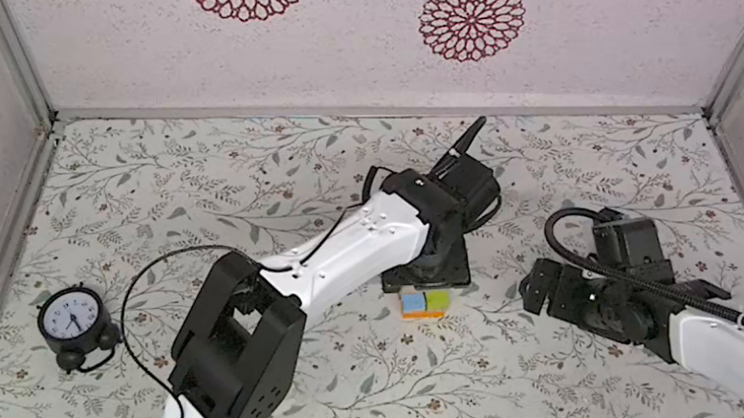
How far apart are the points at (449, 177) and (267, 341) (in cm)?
31.8
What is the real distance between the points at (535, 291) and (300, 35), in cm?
57.3
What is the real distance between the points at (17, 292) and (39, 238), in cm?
9.7
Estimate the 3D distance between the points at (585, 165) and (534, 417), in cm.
45.4
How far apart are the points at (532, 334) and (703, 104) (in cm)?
59.8
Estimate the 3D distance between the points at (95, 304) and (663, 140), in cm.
93.7
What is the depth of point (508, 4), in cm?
113.0
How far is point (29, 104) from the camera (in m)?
1.23
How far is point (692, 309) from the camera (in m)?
0.63
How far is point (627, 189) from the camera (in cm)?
113.4
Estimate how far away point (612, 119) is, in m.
1.24
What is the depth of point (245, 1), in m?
1.11
